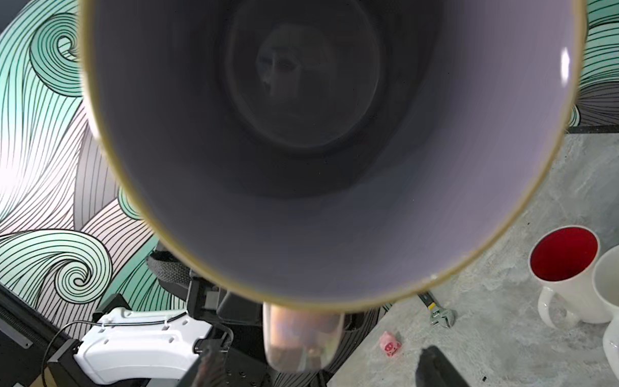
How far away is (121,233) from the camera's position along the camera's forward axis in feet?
2.412

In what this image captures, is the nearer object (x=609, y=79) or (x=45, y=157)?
(x=609, y=79)

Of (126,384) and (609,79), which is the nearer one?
(126,384)

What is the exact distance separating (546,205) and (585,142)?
5.82 inches

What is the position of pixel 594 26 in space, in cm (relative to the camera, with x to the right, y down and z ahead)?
(45.2, -24.8, 51.6)

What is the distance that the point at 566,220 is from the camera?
556 mm

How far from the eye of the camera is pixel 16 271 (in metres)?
0.717

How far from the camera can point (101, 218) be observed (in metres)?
0.725

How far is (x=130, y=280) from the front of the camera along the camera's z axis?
75.3cm

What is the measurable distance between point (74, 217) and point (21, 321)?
0.697ft

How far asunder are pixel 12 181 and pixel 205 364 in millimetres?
827

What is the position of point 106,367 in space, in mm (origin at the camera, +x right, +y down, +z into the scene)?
(-227, 182, 406)

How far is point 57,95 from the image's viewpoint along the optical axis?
0.676 meters

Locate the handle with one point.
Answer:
(299, 341)

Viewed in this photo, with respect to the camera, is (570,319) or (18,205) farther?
(18,205)

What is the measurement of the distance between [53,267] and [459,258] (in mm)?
867

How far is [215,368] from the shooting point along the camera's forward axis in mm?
86

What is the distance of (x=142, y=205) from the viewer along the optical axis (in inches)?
2.41
